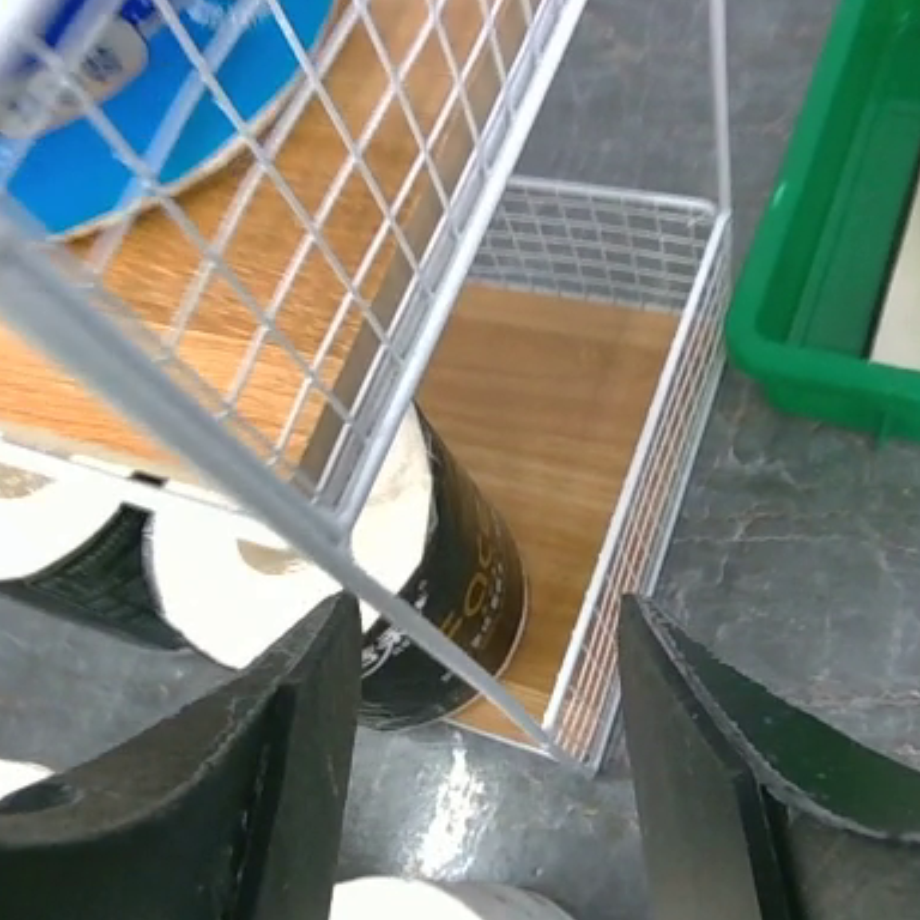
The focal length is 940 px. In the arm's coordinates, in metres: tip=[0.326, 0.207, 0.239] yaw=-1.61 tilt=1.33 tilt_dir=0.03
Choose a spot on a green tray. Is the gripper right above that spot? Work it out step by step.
Green tray: pixel (827, 238)
Going straight down, the gripper lands at: (651, 799)
Gap right in the picture ≈ 0.097 m
Gap up in the picture ≈ 0.229 m
Picture right, in the arm's axes = (cos(yaw), sin(yaw)) = (cos(-1.61), sin(-1.61)) = (-0.039, -0.999)
Picture up, in the arm's axes = (-sin(yaw), cos(yaw)) = (0.999, -0.039)
Move = gap right × picture right + gap up × picture up = 0.097 × (-0.039, -0.999) + 0.229 × (0.999, -0.039) = (0.225, -0.106) m
New position = tip + move = (0.326, 0.207) + (0.225, -0.106) = (0.551, 0.101) m
Length of the move = √(0.225² + (-0.106)²) = 0.249 m
Lined up (within 0.02 m)? 0.249 ≥ 0.02, so no
